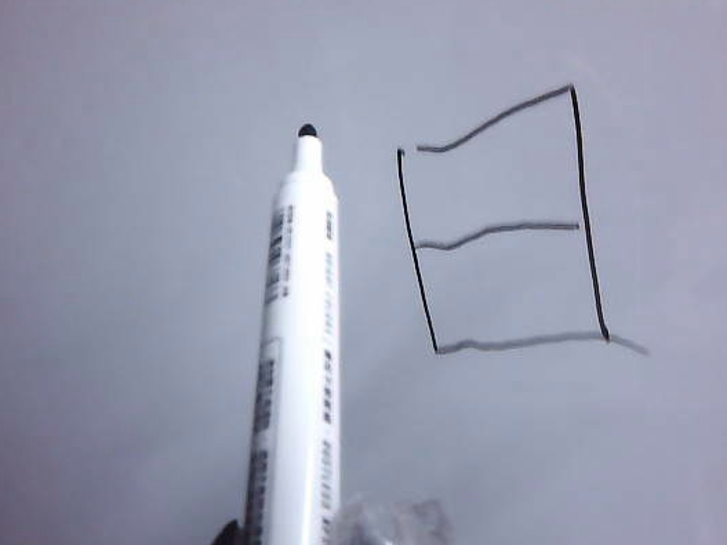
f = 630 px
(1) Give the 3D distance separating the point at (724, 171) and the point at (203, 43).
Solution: 0.273 m
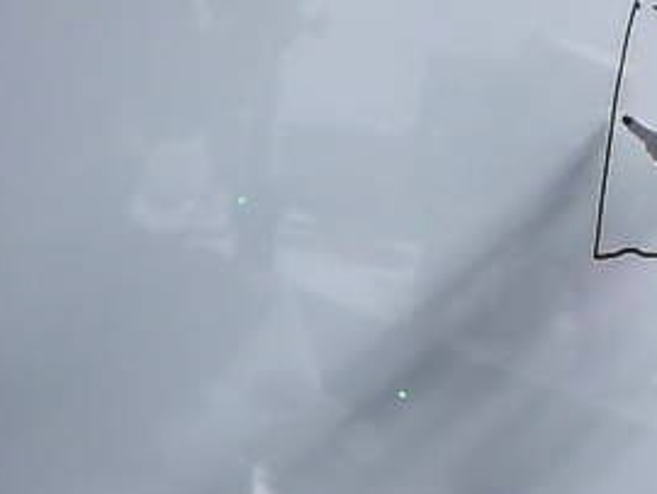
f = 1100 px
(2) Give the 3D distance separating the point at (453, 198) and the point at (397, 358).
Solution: 0.078 m
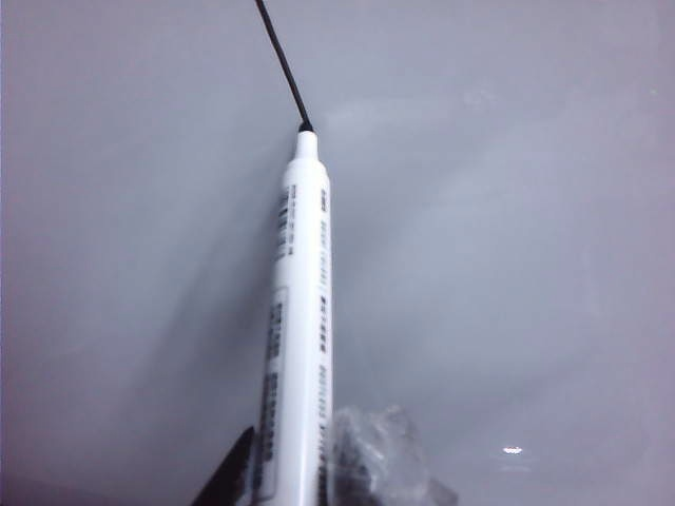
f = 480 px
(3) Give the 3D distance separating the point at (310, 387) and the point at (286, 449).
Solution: 0.013 m
